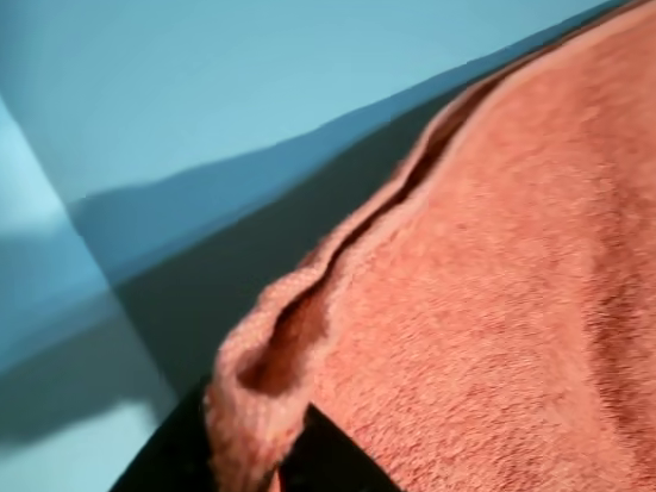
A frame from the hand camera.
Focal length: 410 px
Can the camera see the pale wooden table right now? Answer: No
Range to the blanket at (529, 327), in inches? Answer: About 6.3 in
